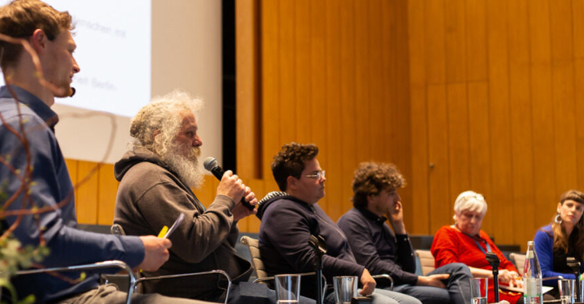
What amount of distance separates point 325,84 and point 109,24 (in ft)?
9.12

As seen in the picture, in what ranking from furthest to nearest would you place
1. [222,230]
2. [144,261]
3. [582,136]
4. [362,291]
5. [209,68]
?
[582,136] → [209,68] → [362,291] → [222,230] → [144,261]

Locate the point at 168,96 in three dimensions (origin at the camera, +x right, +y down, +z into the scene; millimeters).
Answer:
(-499, -222, 2777)

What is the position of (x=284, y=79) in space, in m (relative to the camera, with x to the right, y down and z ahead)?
(-0.07, -0.67, 6.33)

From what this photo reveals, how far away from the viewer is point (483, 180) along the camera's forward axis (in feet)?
24.4

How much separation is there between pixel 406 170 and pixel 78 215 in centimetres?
438

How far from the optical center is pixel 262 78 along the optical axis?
6132 mm

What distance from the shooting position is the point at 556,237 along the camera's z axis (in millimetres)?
4666

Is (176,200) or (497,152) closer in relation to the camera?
(176,200)

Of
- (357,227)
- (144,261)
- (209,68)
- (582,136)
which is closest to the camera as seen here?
(144,261)

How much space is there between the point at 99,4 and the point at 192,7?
1252 millimetres

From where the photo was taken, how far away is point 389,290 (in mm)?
3407

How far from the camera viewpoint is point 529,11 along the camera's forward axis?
24.1 ft

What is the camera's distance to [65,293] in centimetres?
157

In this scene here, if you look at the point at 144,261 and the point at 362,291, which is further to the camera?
the point at 362,291

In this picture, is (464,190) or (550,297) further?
(464,190)

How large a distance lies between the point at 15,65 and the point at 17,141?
0.28 metres

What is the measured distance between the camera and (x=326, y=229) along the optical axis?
3368 millimetres

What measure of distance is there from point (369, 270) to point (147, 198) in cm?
174

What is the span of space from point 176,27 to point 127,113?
3.51 ft

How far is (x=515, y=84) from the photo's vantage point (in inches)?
290

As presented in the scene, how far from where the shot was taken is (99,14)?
4.41 meters

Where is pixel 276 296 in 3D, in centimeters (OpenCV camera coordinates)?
(-5, 45, 217)
